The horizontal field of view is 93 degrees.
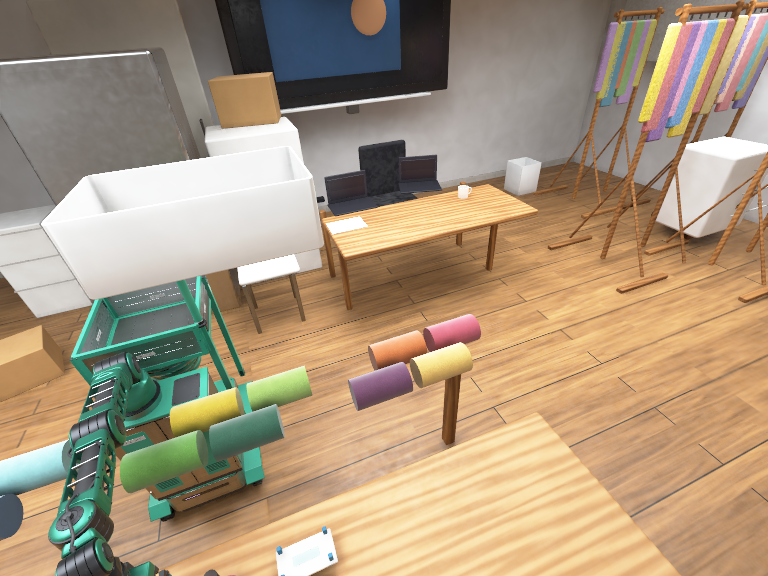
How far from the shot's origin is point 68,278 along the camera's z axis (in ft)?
10.61

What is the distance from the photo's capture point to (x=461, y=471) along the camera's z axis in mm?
1233

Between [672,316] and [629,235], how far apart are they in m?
1.39

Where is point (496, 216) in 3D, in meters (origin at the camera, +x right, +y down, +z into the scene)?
(0.868, -0.552, 2.821)

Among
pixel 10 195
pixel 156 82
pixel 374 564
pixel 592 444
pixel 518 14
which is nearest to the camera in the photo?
pixel 374 564

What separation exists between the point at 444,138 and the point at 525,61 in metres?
1.43

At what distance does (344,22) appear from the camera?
3510mm

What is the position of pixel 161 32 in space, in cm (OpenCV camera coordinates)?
(-190.3, -218.6, 312.7)

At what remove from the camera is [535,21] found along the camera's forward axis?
4618mm

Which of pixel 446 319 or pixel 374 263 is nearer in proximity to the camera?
pixel 446 319

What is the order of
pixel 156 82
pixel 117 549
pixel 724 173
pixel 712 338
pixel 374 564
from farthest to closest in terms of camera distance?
1. pixel 724 173
2. pixel 712 338
3. pixel 156 82
4. pixel 117 549
5. pixel 374 564

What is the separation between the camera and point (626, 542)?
1042 millimetres

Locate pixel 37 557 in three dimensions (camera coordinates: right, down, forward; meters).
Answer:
(-1.660, 1.291, 1.751)

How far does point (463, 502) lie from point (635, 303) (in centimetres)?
267.7

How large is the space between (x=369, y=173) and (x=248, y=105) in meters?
1.23

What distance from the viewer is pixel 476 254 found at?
3805 millimetres

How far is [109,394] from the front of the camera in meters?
1.14

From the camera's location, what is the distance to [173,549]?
1.75m

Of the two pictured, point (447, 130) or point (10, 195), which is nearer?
point (10, 195)

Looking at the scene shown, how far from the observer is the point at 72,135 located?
222.9 centimetres

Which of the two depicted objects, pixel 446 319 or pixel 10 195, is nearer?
pixel 446 319

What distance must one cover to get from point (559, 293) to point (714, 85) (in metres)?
2.48

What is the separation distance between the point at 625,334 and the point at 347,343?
2.10 meters
